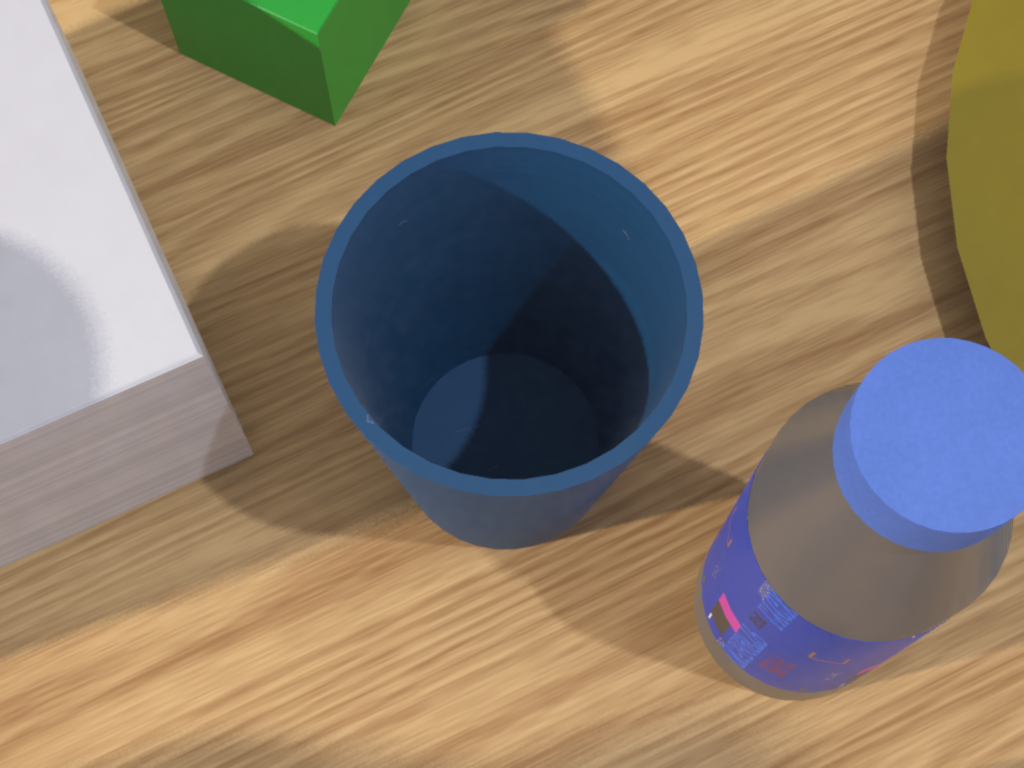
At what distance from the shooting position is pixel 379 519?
1.234 feet

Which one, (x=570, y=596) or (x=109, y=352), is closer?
(x=109, y=352)

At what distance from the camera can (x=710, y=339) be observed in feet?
1.282

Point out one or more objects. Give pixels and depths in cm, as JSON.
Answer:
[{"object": "cup", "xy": [508, 329], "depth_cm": 37.3}]

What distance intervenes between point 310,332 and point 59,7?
0.111 m

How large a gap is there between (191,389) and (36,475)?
0.037m

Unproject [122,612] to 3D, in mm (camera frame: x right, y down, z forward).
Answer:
(-88, 52, 369)

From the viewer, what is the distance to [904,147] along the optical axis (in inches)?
16.03

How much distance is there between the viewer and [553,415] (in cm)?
38.0

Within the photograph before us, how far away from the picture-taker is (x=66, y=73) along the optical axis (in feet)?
1.085

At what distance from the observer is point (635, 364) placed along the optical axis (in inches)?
13.30

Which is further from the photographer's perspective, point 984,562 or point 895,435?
point 984,562

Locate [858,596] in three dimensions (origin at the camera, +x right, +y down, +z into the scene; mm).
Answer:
(57, 35, 268)

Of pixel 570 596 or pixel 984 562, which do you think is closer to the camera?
pixel 984 562

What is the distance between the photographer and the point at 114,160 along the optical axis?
1.068 ft

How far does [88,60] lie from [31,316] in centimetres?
12.0

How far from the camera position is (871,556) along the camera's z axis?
258mm

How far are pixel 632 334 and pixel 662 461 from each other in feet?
0.179
